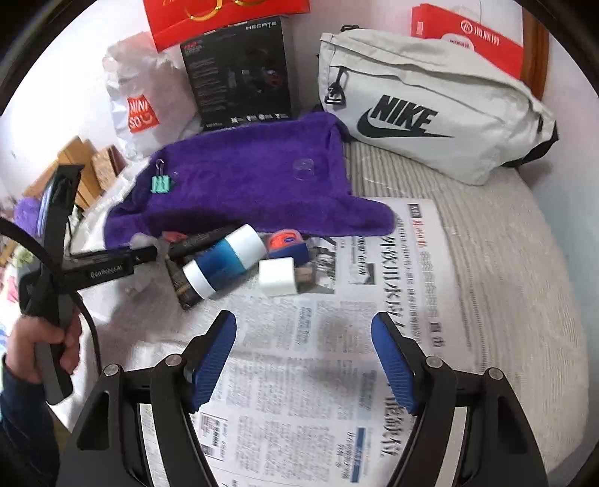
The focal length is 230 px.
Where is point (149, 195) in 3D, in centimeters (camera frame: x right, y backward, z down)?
(-25.8, -31.1, -9.9)

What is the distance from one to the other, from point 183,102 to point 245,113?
0.477ft

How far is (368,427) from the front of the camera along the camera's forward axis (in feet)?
0.422

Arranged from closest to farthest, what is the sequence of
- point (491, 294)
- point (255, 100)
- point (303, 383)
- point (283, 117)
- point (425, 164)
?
point (303, 383) → point (491, 294) → point (425, 164) → point (255, 100) → point (283, 117)

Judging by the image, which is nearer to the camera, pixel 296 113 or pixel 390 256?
pixel 390 256

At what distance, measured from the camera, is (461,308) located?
0.171 meters

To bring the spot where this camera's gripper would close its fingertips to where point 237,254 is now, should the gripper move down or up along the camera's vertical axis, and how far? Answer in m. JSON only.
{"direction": "up", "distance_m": 0.037}

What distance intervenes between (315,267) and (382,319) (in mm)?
119

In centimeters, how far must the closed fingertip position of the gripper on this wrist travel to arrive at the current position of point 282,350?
5.7

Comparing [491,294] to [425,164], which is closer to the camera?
[491,294]

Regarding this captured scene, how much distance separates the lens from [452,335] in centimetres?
15.6

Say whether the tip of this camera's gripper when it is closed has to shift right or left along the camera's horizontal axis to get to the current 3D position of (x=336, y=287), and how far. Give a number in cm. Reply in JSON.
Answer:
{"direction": "right", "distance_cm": 2.7}

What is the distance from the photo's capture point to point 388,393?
0.140 metres

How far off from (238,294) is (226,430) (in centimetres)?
12.3

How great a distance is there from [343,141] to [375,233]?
21.0 cm

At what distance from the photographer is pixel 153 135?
1.214 feet

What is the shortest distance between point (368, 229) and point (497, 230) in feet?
0.615

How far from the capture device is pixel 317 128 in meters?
0.327

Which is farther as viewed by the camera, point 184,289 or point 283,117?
point 283,117

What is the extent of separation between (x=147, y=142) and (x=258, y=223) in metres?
0.407

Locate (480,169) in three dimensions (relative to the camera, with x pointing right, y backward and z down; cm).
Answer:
(25.4, -24.2, -12.4)

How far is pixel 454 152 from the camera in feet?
0.809

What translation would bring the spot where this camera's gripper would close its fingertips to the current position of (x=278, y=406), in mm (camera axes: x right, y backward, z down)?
(-20, -14, 75)

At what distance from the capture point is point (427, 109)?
0.750 feet

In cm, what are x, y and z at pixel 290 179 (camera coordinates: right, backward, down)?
(-1.8, -28.8, -9.8)

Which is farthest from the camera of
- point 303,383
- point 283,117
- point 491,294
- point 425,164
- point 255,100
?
point 283,117

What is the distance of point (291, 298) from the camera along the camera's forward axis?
0.199m
